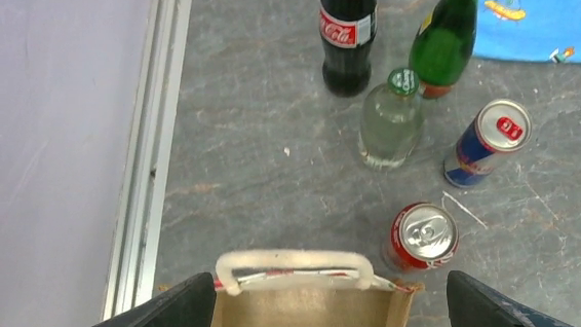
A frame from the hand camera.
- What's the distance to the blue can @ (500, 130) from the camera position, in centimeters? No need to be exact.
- 37cm.
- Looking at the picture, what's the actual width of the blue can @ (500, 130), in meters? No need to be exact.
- 0.05m.
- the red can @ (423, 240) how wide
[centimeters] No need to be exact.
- 6cm.
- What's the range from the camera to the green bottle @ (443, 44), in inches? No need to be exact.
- 16in.
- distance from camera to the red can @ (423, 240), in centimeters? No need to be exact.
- 37cm.
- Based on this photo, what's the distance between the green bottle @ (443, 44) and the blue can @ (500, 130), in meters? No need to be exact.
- 0.12m.
